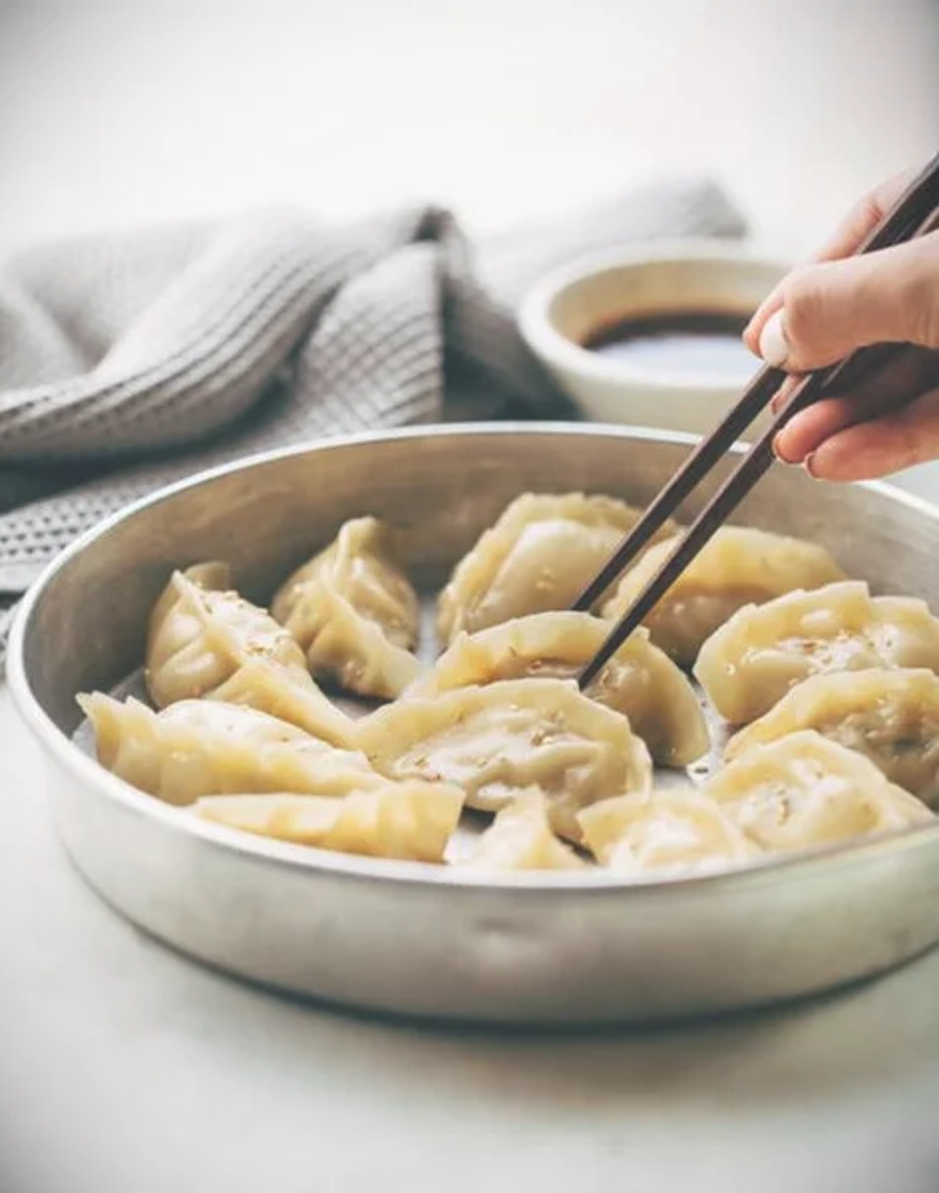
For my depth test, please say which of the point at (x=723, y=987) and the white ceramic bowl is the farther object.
white ceramic bowl
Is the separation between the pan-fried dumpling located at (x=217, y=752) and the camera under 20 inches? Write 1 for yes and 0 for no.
0
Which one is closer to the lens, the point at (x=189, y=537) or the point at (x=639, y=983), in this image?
point at (x=639, y=983)
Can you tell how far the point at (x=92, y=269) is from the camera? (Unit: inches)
38.5
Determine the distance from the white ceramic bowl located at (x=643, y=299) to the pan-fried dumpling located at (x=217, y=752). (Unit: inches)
12.9
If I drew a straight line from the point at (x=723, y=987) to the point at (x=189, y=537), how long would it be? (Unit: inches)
10.0
